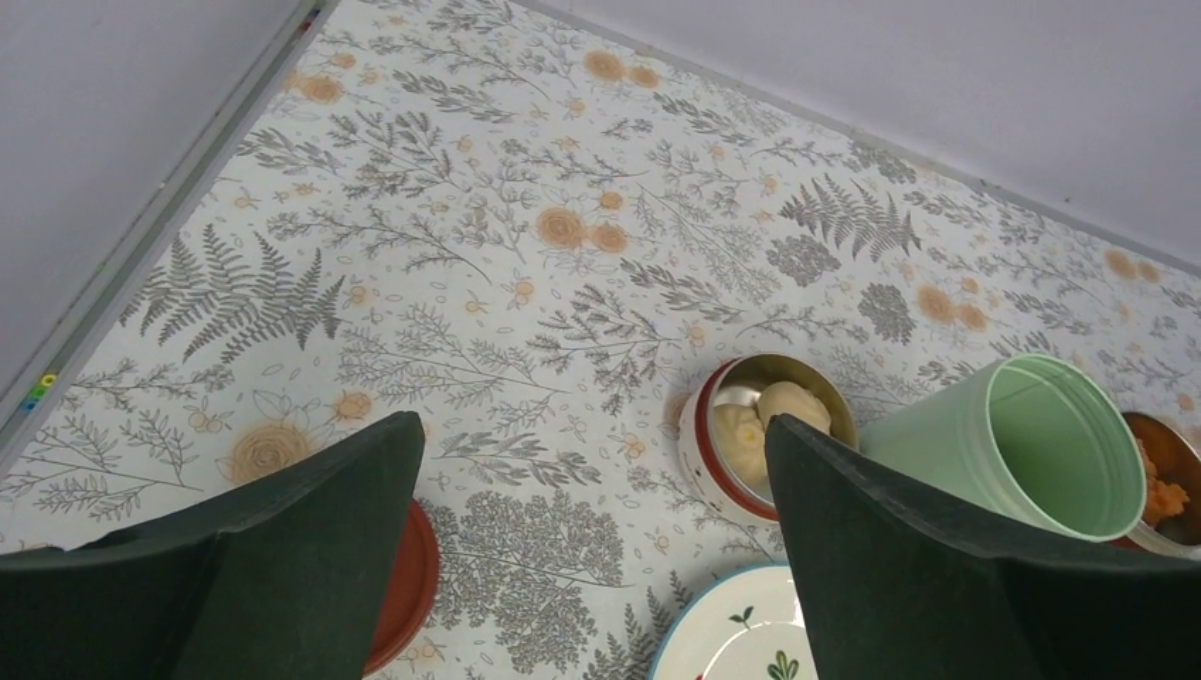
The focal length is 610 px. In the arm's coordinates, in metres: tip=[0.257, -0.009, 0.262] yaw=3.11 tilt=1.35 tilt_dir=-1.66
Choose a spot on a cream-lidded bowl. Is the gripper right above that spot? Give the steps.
Cream-lidded bowl: at (740, 499)
Spot straight below the gripper: (495, 561)
Error right in the picture ≈ 0.144 m
Error up in the picture ≈ 0.038 m
Picture right, in the arm's axes = (cos(yaw), sin(yaw)) = (cos(3.11), sin(3.11)) = (-1.000, 0.032)
Picture up, in the arm's axes = (-sin(yaw), cos(yaw)) = (-0.032, -1.000)
Move = error right · picture right + error up · picture up = 0.144 · (-1.000, 0.032) + 0.038 · (-0.032, -1.000) = (-0.145, -0.033) m
New position = tip + move = (0.257, -0.009) + (-0.145, -0.033) = (0.112, -0.042) m
Length of the move = √((-0.145)² + (-0.033)²) = 0.149 m
Lined up (within 0.02 m)? 0.149 ≥ 0.02, so no
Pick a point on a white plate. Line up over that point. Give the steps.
White plate: at (735, 636)
Spot straight below the gripper: (495, 561)
Error right in the picture ≈ 0.152 m
Error up in the picture ≈ -0.040 m
Picture right, in the arm's axes = (cos(yaw), sin(yaw)) = (cos(3.11), sin(3.11)) = (-1.000, 0.032)
Picture up, in the arm's axes = (-sin(yaw), cos(yaw)) = (-0.032, -1.000)
Move = error right · picture right + error up · picture up = 0.152 · (-1.000, 0.032) + (-0.040) · (-0.032, -1.000) = (-0.151, 0.045) m
New position = tip + move = (0.257, -0.009) + (-0.151, 0.045) = (0.106, 0.036) m
Length of the move = √((-0.151)² + 0.045²) = 0.158 m
Lined up before the move (within 0.02 m)? 0.158 ≥ 0.02, so no
